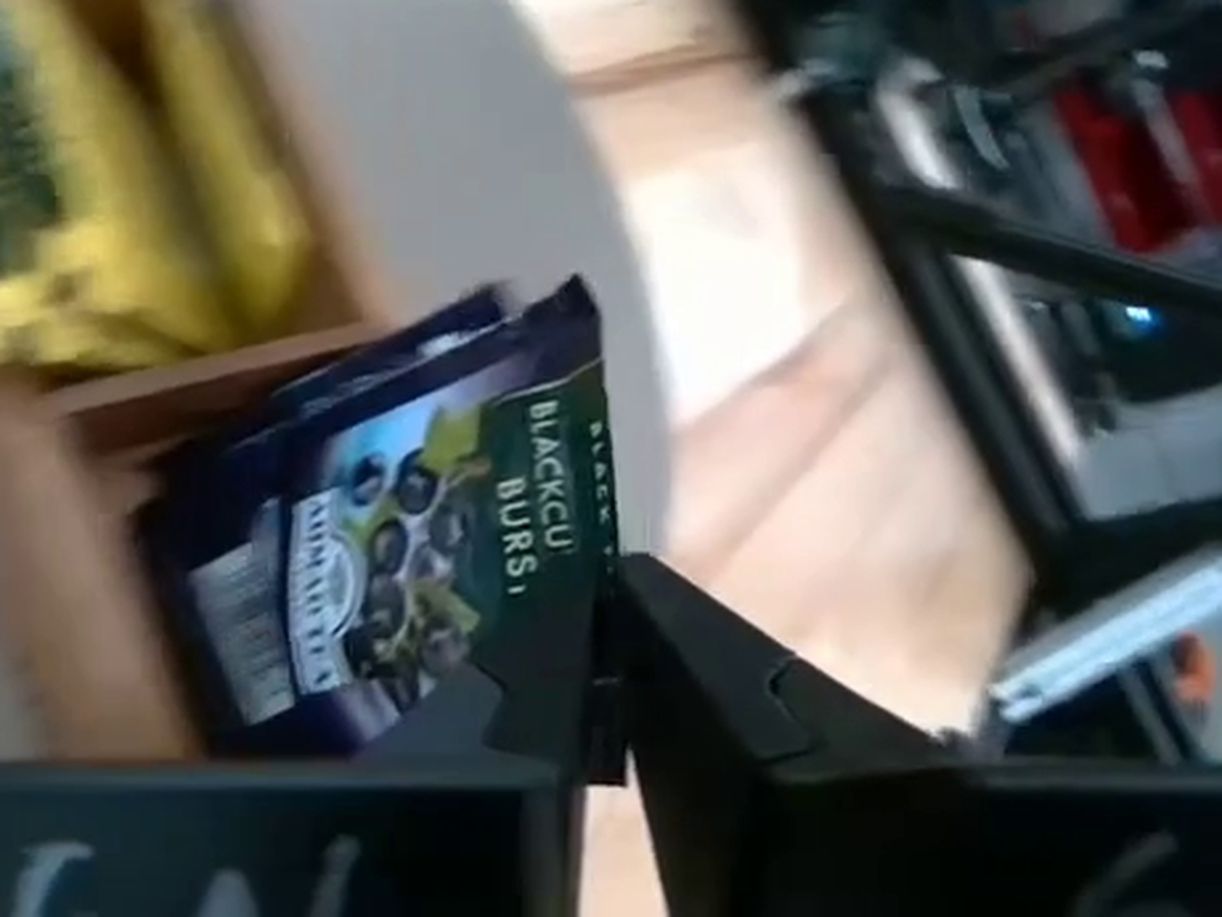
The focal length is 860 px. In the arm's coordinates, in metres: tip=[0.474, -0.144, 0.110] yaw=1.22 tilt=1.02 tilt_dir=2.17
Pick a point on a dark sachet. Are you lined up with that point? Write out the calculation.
Dark sachet: pixel (353, 534)
Where the gripper would land if lowered vertically: (394, 647)
Offset right in the image ≈ -0.009 m
Offset up in the image ≈ 0.018 m
Image right, in the arm's axes = (cos(yaw), sin(yaw)) = (cos(1.22), sin(1.22)) = (0.344, 0.939)
Image up, in the arm's axes = (-sin(yaw), cos(yaw)) = (-0.939, 0.344)
Move = offset right * image right + offset up * image up = -0.009 * (0.344, 0.939) + 0.018 * (-0.939, 0.344) = (-0.020, -0.002) m
Goal = tip + move = (0.474, -0.144) + (-0.020, -0.002) = (0.454, -0.146) m
Length of the move = sqrt((-0.020)^2 + (-0.002)^2) = 0.02010 m
Lined up (within 0.02 m)? 0.02010 >= 0.02, so no
